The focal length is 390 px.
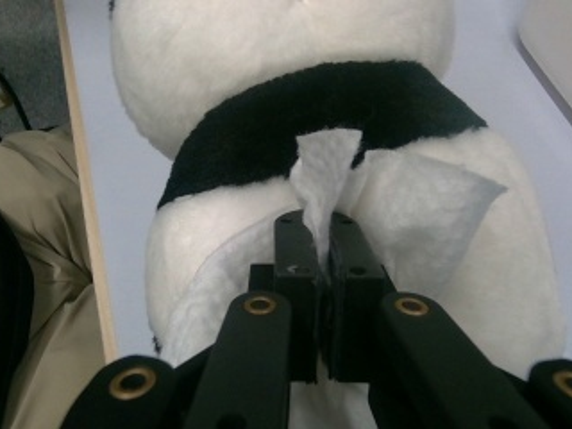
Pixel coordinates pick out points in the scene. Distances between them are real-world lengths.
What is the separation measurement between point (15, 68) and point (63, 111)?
255mm

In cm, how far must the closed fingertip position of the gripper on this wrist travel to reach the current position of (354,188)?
2.0

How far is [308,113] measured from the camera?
5.48 inches

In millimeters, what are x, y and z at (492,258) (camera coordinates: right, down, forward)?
(52, 11, 99)

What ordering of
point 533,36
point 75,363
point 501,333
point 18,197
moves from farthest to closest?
point 18,197 > point 75,363 > point 533,36 > point 501,333

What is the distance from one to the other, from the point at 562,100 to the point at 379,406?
279mm

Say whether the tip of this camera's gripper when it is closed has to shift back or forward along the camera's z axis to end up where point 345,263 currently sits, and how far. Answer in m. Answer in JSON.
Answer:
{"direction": "back", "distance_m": 0.034}

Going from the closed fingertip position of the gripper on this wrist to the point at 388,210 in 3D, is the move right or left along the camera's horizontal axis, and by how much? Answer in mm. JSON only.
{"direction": "right", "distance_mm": 22}

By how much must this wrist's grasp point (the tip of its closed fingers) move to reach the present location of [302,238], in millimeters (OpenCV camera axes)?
(-1, -1, -22)

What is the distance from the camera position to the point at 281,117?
139 mm

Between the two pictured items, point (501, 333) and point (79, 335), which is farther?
point (79, 335)

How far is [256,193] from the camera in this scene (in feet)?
0.389

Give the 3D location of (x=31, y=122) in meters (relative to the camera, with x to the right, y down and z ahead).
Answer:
(-0.733, -0.265, 1.087)

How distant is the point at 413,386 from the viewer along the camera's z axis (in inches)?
2.18

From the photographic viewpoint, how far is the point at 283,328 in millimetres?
64

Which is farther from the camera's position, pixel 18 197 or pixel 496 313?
pixel 18 197

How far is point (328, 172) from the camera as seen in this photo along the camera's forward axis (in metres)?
0.103

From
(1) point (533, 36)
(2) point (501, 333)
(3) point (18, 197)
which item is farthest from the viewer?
(3) point (18, 197)

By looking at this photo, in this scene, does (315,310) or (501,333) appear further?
(501,333)

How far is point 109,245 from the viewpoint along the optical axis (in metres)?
0.225

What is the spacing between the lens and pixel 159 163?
0.812ft

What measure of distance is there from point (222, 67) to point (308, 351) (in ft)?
0.363

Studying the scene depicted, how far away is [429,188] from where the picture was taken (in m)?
0.099

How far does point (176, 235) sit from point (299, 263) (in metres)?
0.054

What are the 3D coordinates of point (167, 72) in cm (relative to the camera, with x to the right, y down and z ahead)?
(-4.7, -5.6, 15.1)

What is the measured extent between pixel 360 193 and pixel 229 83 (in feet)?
0.230

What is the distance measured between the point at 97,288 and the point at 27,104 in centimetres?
116.6
